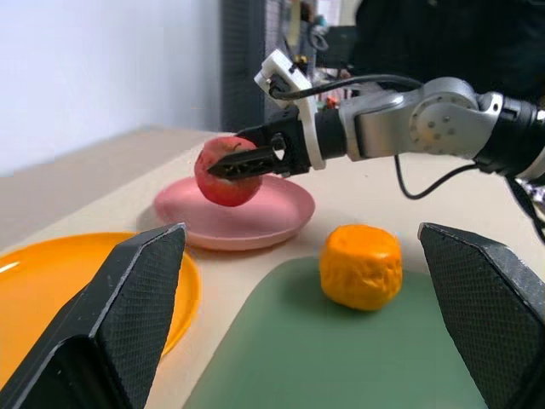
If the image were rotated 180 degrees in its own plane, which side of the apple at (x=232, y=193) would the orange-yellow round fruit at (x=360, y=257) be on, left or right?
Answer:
Left
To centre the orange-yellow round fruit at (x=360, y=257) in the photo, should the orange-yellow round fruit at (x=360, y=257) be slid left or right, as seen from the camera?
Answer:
Left
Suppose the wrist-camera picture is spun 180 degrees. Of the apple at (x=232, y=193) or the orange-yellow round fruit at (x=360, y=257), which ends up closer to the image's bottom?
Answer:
The apple
